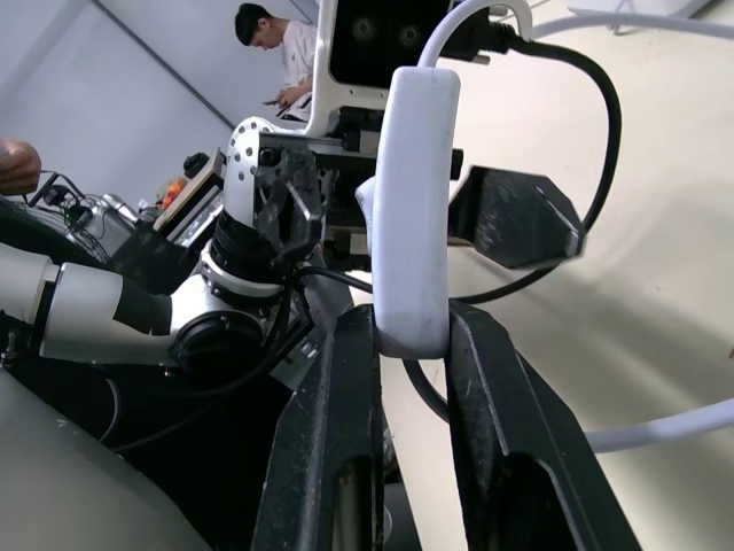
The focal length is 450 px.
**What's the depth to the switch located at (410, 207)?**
3.4 inches.

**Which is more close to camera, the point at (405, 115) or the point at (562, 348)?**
The point at (405, 115).

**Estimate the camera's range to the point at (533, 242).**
4.7 inches.

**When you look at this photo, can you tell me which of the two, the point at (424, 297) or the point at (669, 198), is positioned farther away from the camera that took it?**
The point at (669, 198).

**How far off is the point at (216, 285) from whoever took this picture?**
12.5 inches.

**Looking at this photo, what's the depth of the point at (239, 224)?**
11.7 inches.

